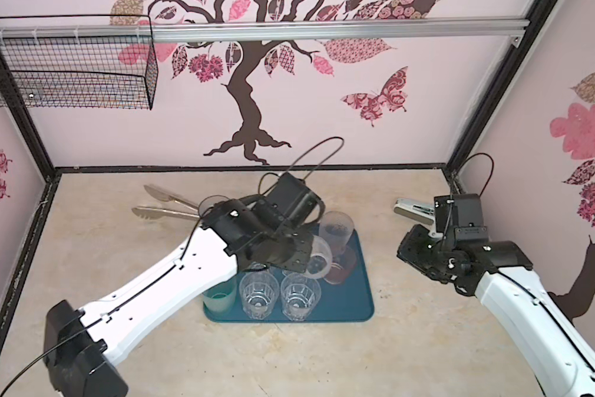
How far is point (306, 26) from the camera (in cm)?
94.8
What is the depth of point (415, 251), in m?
0.75
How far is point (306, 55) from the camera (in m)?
1.02
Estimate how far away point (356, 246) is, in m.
1.05
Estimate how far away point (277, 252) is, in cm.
60.3
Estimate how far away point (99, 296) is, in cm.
97.7
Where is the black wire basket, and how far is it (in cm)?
(33, 59), 95.2 cm
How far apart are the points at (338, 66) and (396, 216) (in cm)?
41.6
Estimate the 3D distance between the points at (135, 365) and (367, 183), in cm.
78.1
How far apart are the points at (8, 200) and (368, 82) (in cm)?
94.8
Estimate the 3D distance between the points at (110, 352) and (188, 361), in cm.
49.1
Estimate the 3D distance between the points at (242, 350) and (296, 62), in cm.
67.9
